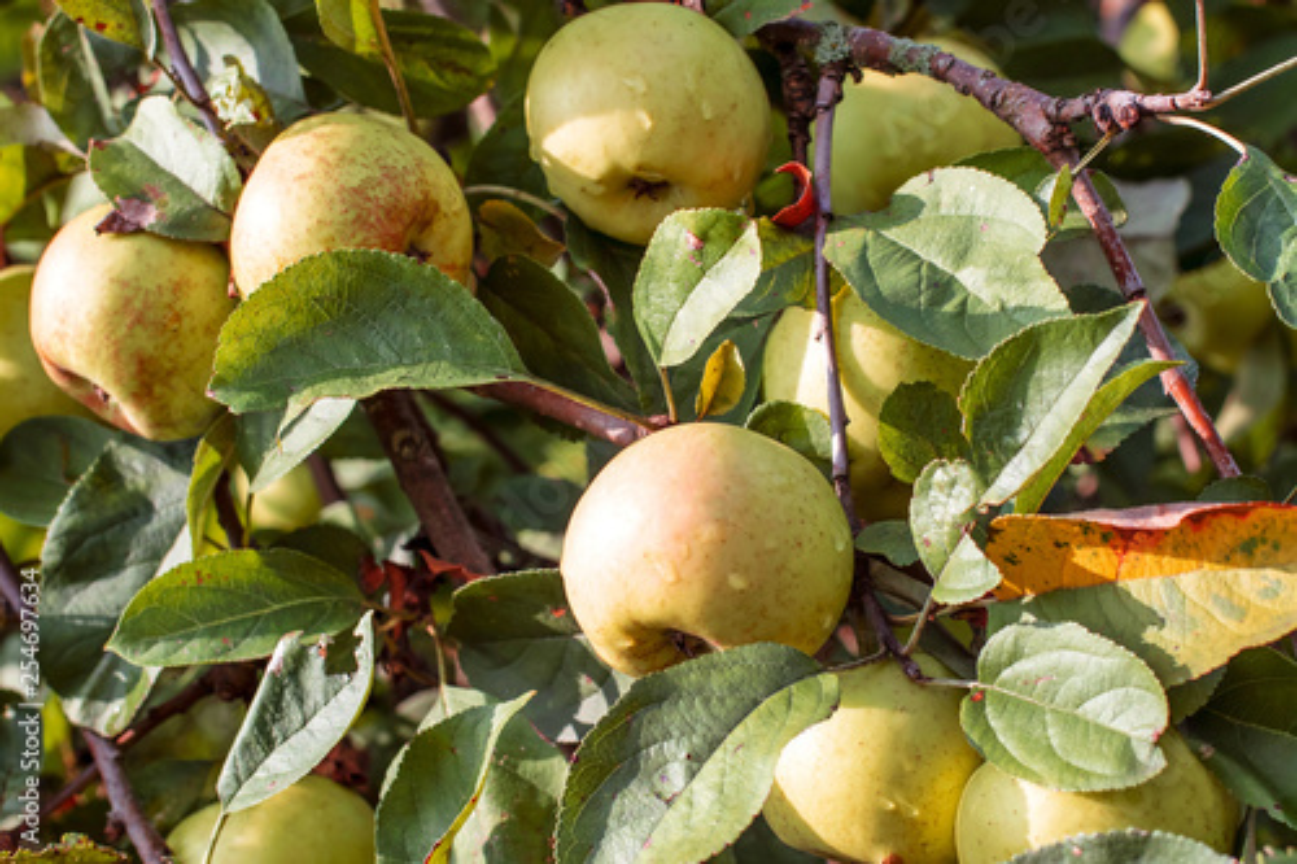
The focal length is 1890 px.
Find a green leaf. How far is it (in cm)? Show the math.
Position in the image: (356, 333)
Edge pixels: (219, 346), (499, 325)
Size in pixels = √((499 − 219)² + (346 − 325)²) = 281 px
Physical size ≈ 6.7 cm
Depth = focal length × physical size / size in pixels = 1890 × 6.7 / 281 = 45.1 cm
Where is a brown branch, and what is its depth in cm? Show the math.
Position in the image: (571, 411)
Edge pixels: (470, 387), (667, 424)
Size in pixels = √((667 − 470)² + (424 − 387)²) = 200 px
Physical size ≈ 5.3 cm
Depth = focal length × physical size / size in pixels = 1890 × 5.3 / 200 = 50.1 cm
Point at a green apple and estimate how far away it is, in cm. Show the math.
Position in the image: (706, 548)
Edge pixels: (561, 569), (849, 530)
Size in pixels = √((849 − 561)² + (569 − 530)²) = 291 px
Physical size ≈ 6.5 cm
Depth = focal length × physical size / size in pixels = 1890 × 6.5 / 291 = 42.2 cm
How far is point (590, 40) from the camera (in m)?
0.502
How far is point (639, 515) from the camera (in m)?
0.423
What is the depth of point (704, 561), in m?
0.418
